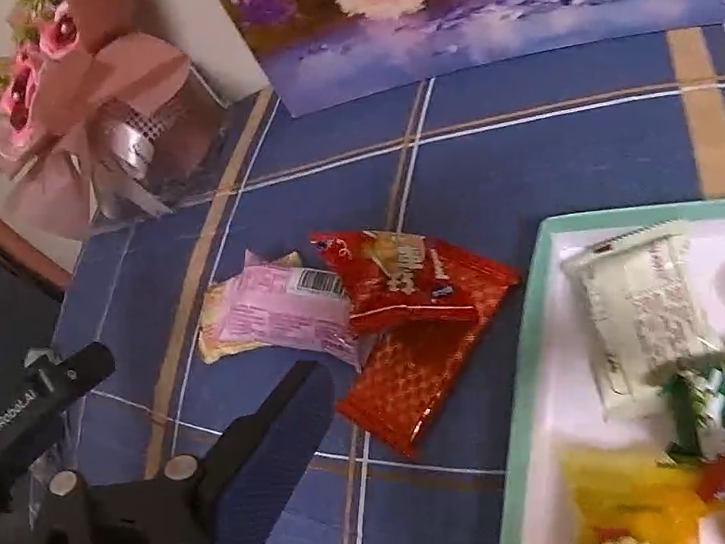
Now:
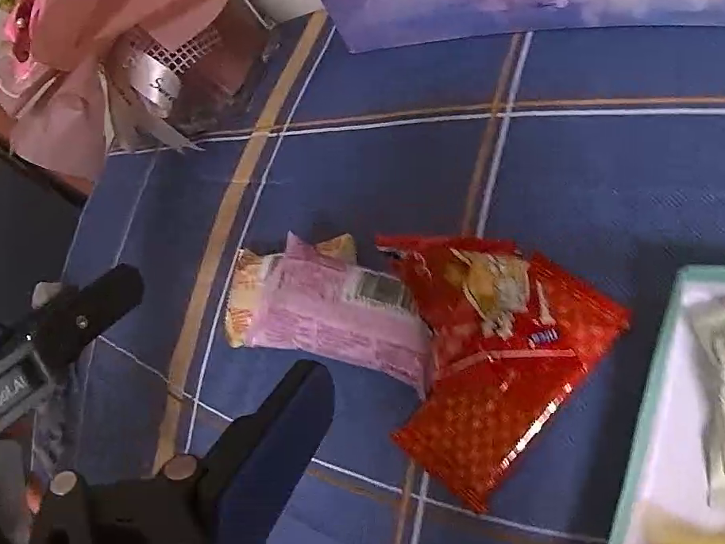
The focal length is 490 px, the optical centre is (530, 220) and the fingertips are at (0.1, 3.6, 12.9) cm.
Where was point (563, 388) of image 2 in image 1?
[467, 338]
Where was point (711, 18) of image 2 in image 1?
[574, 38]
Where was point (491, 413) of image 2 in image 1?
[410, 369]
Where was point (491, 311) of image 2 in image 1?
[394, 270]
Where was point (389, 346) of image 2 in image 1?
[325, 324]
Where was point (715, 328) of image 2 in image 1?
[582, 266]
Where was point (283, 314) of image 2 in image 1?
[241, 309]
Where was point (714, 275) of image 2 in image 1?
[572, 220]
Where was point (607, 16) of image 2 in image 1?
[491, 53]
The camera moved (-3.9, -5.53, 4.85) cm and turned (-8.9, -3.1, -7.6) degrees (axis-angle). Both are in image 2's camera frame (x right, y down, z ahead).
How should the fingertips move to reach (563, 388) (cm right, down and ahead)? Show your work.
In image 1: (467, 338)
Lens distortion: small
Without the rotation = (467, 338) rotated by (8.9, 3.1, 7.6) degrees = (485, 252)
Parallax in y = 252 - 388 = -136 px
Pixels from centre = 252 - 220 = 32 px
Depth = (focal length × move down - pixels from centre × move ahead) / parallax = (490 × (-5.53) - 32 × 4.85) / (-136) = (-2709.7 - 155.2) / (-136) = -2864.9 / (-136) = 21.1 cm
Right of the camera ≈ 1.5 cm
Down from the camera ≈ 7.5 cm
From the fingertips = (right, down, depth) - fingertips = (1.5, 7.5, 21.1) - (0.1, 3.6, 12.9) = (1.4, 3.9, 8.2) cm
Between the fingers? no
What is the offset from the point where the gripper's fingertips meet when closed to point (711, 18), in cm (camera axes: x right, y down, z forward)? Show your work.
In image 1: (574, 38)
Lens distortion: too large to triangulate
Depth ≈ 26.9 cm
Right of the camera ≈ 11.1 cm
Down from the camera ≈ -12.4 cm
From the fingertips = (right, down, depth) - fingertips = (11.1, -12.4, 26.9) - (0.1, 3.6, 12.9) = (11.0, -16.0, 14.0) cm
Between the fingers? no
